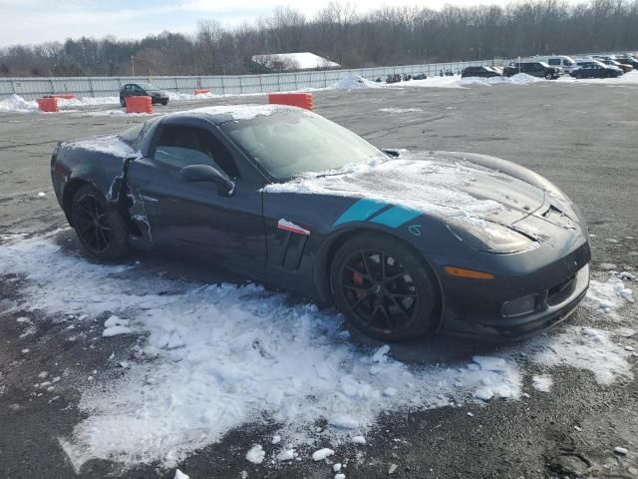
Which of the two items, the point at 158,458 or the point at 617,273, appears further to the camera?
the point at 617,273

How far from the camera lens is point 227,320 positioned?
11.2 feet

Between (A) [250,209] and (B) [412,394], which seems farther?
(A) [250,209]

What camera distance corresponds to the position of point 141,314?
3.60 metres

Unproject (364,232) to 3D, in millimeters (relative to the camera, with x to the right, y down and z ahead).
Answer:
(270, -45, 3004)

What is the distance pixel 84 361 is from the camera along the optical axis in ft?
10.1

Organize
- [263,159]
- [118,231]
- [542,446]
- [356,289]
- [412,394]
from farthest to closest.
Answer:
[118,231], [263,159], [356,289], [412,394], [542,446]

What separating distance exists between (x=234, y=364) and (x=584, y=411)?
1830 millimetres

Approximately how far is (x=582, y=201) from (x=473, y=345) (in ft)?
13.0

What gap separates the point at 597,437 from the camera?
225 cm

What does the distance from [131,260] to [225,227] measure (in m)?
1.53

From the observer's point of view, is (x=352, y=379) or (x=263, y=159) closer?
(x=352, y=379)

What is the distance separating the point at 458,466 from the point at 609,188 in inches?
230

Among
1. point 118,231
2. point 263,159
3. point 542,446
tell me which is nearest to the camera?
point 542,446

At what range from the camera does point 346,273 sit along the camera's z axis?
3.11 m

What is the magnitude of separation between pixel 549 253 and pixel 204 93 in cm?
3806

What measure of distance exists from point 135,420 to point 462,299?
1.80 metres

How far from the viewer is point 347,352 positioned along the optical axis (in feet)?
9.80

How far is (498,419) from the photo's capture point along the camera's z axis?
240cm

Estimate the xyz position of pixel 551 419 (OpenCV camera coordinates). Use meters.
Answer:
(1.10, 0.85, 2.38)

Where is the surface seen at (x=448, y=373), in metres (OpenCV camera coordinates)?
(0.71, 0.73, 2.75)

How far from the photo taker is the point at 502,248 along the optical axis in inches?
107

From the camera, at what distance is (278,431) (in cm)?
239
